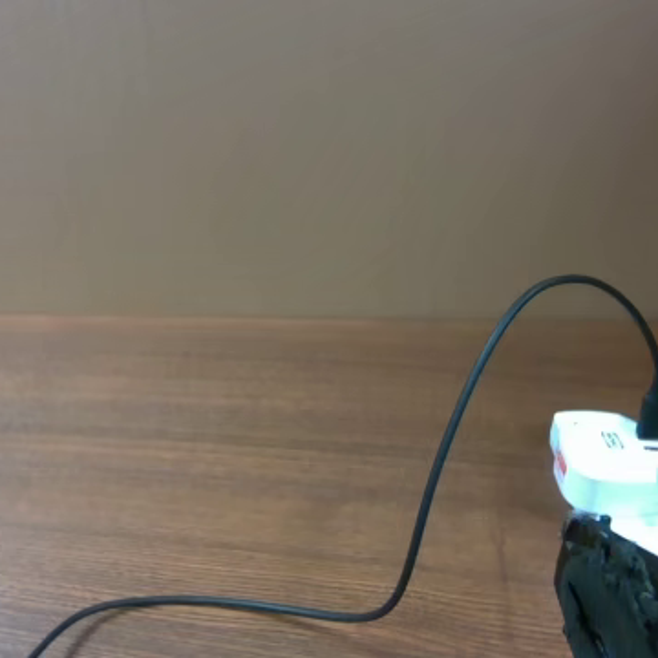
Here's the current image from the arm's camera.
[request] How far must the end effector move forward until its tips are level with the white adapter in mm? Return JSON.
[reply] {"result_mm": 175}
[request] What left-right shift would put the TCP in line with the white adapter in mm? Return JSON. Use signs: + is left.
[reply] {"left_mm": -182}
